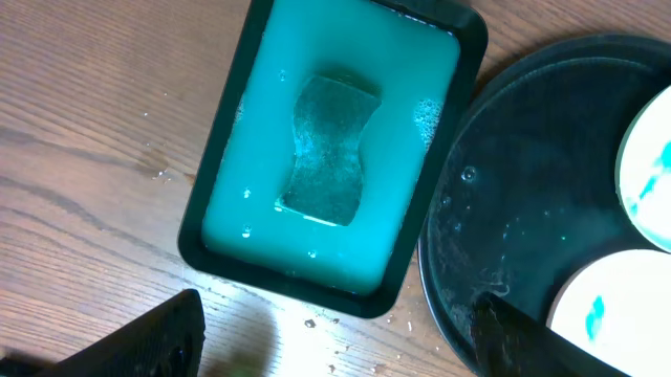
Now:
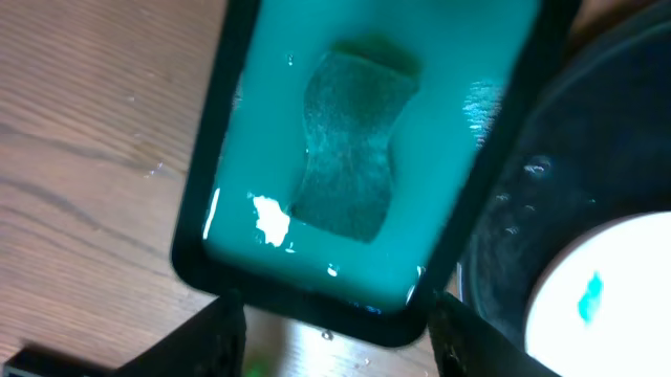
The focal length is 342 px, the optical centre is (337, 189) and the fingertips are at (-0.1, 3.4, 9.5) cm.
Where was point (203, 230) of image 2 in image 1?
[205, 223]
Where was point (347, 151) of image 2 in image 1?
[328, 149]
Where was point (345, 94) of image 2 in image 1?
[326, 106]
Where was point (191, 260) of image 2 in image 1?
[194, 249]
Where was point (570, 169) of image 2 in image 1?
[491, 176]
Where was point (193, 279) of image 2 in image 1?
[196, 262]
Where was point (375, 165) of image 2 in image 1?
[349, 162]
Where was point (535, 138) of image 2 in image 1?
[461, 154]
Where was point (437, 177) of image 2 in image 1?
[397, 174]
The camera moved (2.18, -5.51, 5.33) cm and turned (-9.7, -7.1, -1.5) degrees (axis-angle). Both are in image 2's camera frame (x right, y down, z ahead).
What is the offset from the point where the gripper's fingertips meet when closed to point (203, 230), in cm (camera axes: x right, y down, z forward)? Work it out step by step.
In image 1: (205, 223)
Lens distortion: small
With the camera's turn undone = (205, 223) rotated by (9.7, 7.1, 1.5) degrees = (252, 162)
Disparity in y = 162 - 230 = -68 px
Pixels from centre = 162 - 189 = -27 px
Depth = (focal length * move down - pixels from centre * move ahead) / disparity = (342 * (-5.51) - (-27) * 5.33) / (-68) = (-1884.42 - (-143.91)) / (-68) = -1740.51 / (-68) = 25.6 cm
Right of the camera = (x - centre x) * depth / focal length = (203 - 337) * 25.6 / 342 = -10.0 cm
Down from the camera = (y - centre y) * depth / focal length = (230 - 189) * 25.6 / 342 = 3.1 cm
From the fingertips = (right, down, depth) - fingertips = (-10.0, 3.1, 25.6) - (-0.1, 3.4, 9.5) = (-9.9, -0.3, 16.1) cm
Between the fingers? no
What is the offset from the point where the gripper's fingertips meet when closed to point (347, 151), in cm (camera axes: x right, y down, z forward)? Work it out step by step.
In image 1: (328, 149)
Lens distortion: small
With the camera's turn undone = (328, 149) rotated by (9.7, 7.1, 1.5) degrees = (373, 88)
Disparity in y = 88 - 151 = -63 px
Pixels from centre = 88 - 189 = -101 px
Depth = (focal length * move down - pixels from centre * move ahead) / disparity = (342 * (-5.51) - (-101) * 5.33) / (-63) = (-1884.42 - (-538.33)) / (-63) = -1346.09 / (-63) = 21.4 cm
Right of the camera = (x - centre x) * depth / focal length = (347 - 337) * 21.4 / 342 = 0.6 cm
Down from the camera = (y - centre y) * depth / focal length = (151 - 189) * 21.4 / 342 = -2.4 cm
From the fingertips = (right, down, depth) - fingertips = (0.6, -2.4, 21.4) - (-0.1, 3.4, 9.5) = (0.7, -5.8, 11.9) cm
Between the fingers? no
